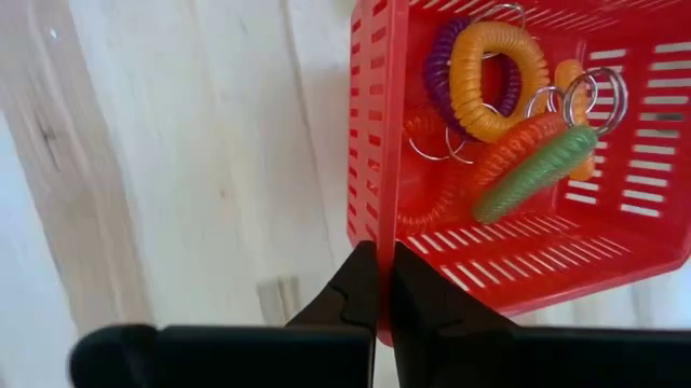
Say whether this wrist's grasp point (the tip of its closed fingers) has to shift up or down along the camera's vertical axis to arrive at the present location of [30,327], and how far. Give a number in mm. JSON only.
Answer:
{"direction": "down", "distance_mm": 44}

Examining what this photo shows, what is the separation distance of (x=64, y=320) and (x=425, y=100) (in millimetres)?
206

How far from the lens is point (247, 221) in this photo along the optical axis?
0.588ft

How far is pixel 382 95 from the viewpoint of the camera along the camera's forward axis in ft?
0.294

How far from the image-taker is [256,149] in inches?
6.90

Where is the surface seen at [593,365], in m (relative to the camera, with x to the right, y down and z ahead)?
(0.025, 0.017, 0.035)

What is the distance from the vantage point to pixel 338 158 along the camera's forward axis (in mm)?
184

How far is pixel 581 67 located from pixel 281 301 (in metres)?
0.204

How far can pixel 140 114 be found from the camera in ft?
0.536

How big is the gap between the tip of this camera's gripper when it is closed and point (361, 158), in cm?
3.2

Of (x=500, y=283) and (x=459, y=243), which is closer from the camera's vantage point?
(x=500, y=283)

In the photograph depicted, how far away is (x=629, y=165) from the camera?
18.6 cm

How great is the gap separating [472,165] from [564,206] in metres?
0.076

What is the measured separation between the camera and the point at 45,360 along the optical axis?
0.557 ft

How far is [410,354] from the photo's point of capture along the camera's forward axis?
0.072 m

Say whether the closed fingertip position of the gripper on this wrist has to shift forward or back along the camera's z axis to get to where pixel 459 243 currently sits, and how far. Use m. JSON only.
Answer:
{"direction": "forward", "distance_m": 0.065}

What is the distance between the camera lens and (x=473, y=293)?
140 mm

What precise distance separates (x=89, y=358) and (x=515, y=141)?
0.170 m

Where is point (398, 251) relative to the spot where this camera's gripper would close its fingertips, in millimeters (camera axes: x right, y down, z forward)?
(4, -4, -14)

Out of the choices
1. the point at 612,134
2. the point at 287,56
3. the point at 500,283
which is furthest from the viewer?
the point at 612,134

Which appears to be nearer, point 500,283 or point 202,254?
point 500,283

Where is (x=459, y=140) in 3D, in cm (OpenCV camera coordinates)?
(5.9, -2.9, 17.9)

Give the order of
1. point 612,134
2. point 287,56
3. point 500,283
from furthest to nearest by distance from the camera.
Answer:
point 612,134 → point 287,56 → point 500,283

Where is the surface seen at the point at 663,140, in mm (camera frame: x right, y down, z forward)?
(159, -28, 173)

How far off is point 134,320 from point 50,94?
0.113 m

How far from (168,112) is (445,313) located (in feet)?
0.515
